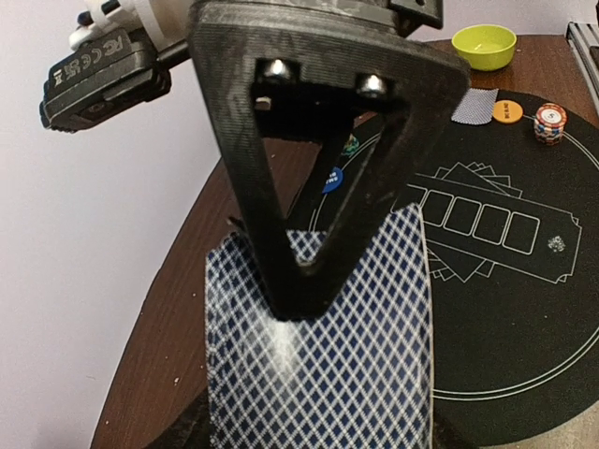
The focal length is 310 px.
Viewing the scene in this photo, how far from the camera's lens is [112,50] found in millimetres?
83

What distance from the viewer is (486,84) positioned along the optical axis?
411 mm

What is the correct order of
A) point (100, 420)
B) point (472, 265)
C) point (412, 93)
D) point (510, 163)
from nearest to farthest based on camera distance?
point (412, 93)
point (472, 265)
point (510, 163)
point (100, 420)

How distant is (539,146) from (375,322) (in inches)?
15.30

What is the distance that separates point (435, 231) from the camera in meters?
0.334

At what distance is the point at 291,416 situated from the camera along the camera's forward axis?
0.228 feet

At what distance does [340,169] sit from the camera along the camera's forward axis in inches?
17.84

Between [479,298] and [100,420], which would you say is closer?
[479,298]

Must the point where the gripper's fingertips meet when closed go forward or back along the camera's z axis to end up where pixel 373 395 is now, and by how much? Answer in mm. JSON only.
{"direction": "back", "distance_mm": 27}

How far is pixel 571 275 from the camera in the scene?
0.234m

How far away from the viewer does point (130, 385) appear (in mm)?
437

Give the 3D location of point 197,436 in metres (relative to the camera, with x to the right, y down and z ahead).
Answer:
(-0.027, 0.049, 0.062)

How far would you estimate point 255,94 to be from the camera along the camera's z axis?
0.063 m

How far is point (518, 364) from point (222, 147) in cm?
29.5

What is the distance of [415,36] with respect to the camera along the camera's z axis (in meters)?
0.560

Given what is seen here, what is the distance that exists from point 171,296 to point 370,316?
497mm

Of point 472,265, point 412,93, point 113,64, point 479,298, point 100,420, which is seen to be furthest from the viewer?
point 100,420

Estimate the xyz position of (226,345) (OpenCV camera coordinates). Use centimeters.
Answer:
(-2.2, 3.0, 7.9)

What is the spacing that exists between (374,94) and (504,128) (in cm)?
39.8

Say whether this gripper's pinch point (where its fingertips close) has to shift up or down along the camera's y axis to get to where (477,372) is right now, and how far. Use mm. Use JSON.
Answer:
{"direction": "down", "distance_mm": 74}

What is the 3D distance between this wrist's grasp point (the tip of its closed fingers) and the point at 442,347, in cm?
22.3

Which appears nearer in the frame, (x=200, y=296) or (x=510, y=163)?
(x=510, y=163)

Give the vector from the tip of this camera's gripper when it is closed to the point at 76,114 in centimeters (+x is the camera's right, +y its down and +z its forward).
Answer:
(-9.3, -10.0, 0.2)

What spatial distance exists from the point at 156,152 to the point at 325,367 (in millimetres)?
587

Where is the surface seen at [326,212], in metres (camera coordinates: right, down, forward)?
(0.023, -0.029, 0.424)

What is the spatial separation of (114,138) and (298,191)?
346 mm

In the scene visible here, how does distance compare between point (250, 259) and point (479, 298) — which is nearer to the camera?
point (250, 259)
